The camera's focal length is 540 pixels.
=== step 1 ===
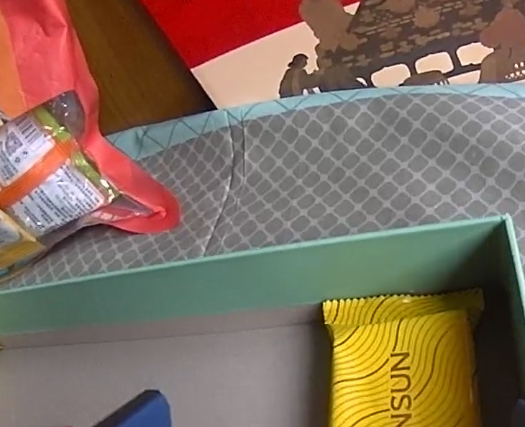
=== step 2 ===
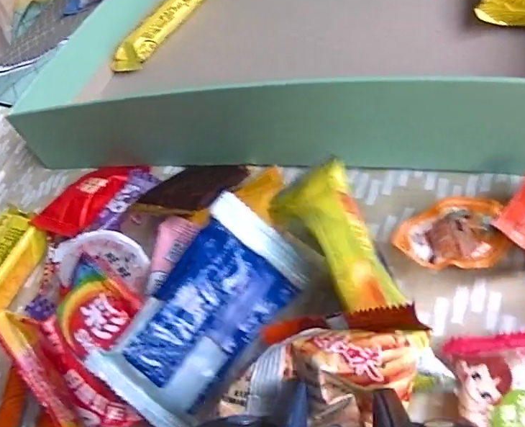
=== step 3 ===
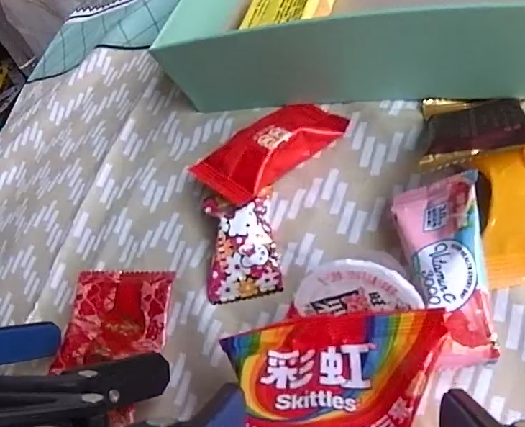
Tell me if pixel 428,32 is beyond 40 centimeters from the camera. No
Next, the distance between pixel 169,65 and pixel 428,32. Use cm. 14.7 centimeters
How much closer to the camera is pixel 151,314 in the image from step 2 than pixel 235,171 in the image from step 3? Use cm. 4.5 centimeters
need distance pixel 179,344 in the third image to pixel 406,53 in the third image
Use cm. 17.1 centimeters
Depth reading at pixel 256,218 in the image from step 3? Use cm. 25.2 centimeters
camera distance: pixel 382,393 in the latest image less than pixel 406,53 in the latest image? Yes
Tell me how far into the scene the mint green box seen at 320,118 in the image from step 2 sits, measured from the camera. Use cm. 25.4 centimeters
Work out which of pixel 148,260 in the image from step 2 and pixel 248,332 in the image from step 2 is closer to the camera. Pixel 248,332 in the image from step 2
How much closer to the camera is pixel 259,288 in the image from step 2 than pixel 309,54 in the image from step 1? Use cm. 11.3 centimeters
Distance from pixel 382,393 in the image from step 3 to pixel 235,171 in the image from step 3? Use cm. 14.1 centimeters
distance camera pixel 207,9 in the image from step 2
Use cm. 45.8 centimeters
